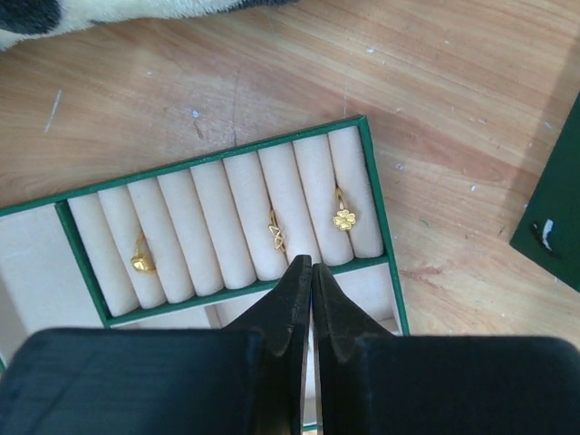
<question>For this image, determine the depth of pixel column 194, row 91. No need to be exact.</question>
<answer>19 cm</answer>
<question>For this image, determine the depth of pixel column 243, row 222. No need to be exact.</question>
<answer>19 cm</answer>
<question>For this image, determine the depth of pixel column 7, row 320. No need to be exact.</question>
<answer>22 cm</answer>
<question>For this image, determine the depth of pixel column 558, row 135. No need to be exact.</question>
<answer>18 cm</answer>
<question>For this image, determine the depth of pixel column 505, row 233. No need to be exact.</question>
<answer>20 cm</answer>
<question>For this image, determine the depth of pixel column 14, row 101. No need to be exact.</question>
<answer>20 cm</answer>
